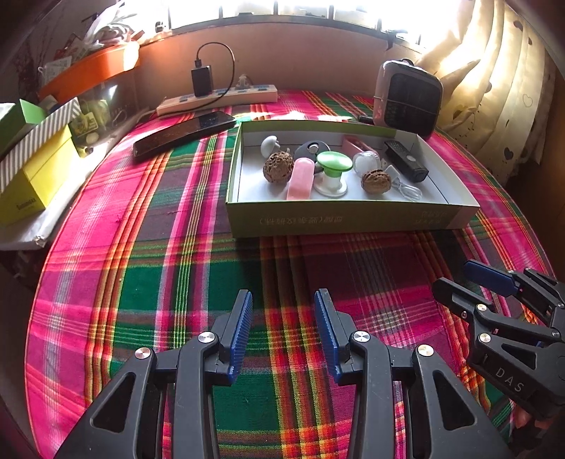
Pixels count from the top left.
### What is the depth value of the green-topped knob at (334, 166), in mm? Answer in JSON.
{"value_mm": 172}

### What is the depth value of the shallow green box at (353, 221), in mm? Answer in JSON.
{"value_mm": 154}

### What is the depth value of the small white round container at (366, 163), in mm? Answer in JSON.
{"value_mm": 199}

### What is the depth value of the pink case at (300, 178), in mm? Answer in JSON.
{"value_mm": 171}

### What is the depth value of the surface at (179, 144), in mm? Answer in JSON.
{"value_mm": 258}

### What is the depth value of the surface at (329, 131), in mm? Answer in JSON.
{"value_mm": 237}

